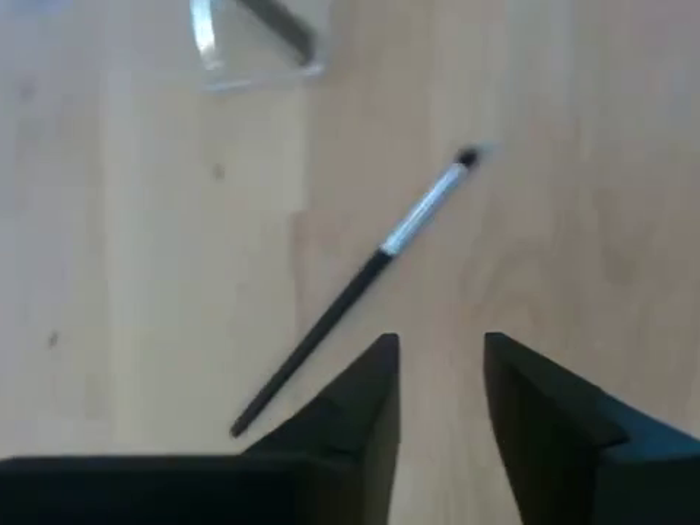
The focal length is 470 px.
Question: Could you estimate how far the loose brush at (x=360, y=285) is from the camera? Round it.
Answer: about 7 inches

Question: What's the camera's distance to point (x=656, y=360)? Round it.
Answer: about 6 inches

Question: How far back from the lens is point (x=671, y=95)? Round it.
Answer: about 6 inches

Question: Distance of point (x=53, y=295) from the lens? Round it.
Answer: about 9 inches

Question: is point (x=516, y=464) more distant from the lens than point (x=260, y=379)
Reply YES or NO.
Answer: NO

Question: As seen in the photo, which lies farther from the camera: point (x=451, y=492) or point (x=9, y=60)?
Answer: point (x=9, y=60)

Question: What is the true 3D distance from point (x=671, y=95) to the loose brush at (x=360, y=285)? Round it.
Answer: about 5 inches

